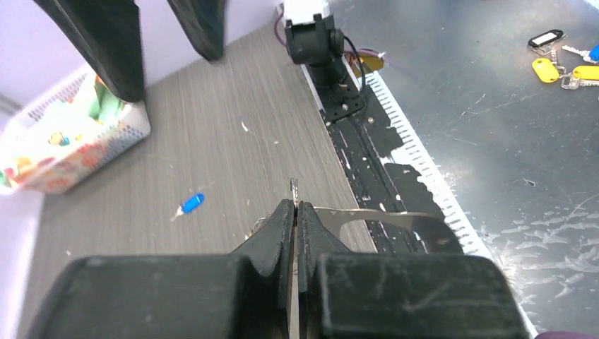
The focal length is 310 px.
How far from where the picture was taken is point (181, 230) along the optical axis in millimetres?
564

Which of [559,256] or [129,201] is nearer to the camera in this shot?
[559,256]

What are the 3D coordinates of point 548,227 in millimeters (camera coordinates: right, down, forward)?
(309, 70, 374)

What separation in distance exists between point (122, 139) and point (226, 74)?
0.907ft

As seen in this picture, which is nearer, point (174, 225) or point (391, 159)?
point (391, 159)

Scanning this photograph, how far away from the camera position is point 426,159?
1.528 ft

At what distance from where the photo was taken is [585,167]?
389mm

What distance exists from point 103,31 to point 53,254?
2.376 ft

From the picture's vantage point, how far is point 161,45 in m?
0.761

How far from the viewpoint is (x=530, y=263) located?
364 mm

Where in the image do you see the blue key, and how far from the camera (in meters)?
[190, 205], 0.581 meters

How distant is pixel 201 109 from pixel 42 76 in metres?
0.432

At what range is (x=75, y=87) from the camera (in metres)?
0.758

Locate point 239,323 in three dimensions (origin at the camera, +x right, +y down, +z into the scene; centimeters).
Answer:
(-0.8, 2.0, 4.0)

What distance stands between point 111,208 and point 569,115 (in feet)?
2.721

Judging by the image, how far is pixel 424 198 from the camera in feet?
1.445

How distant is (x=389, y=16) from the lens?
0.625 m

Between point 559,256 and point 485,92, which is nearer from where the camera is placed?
point 559,256
